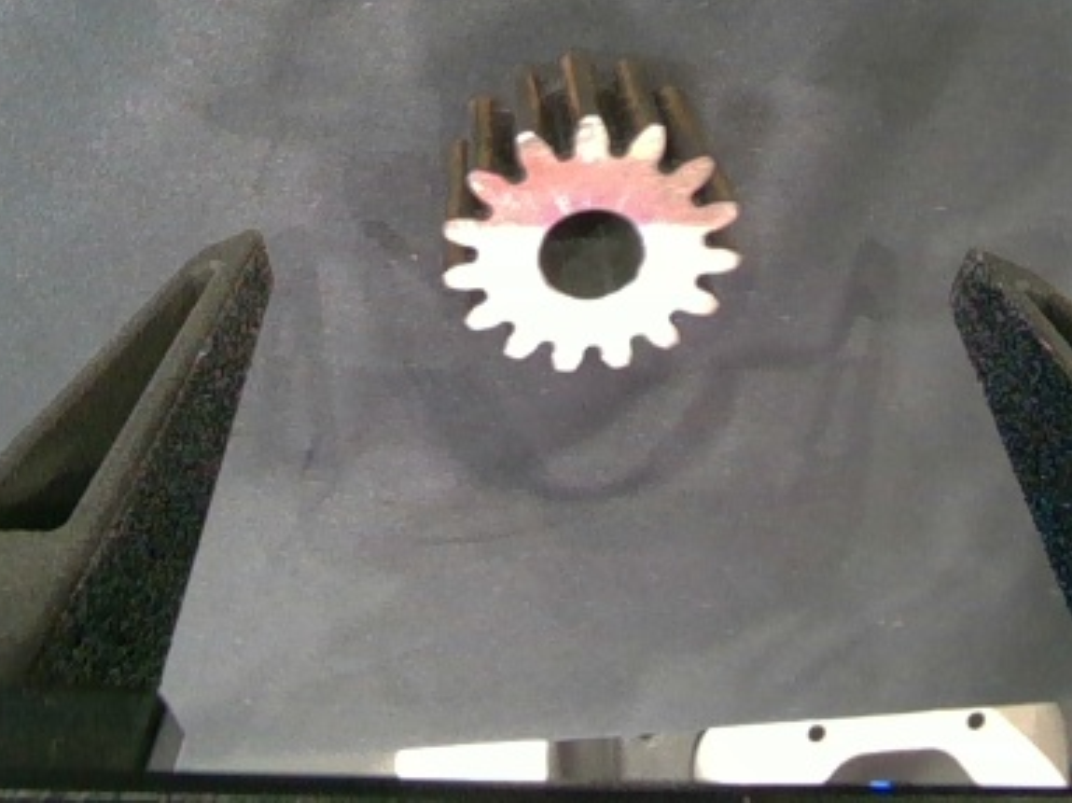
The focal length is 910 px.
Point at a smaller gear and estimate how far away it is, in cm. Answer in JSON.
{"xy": [589, 188], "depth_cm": 12.1}
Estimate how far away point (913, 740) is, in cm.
32.2
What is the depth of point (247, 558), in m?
0.196
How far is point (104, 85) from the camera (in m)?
0.133
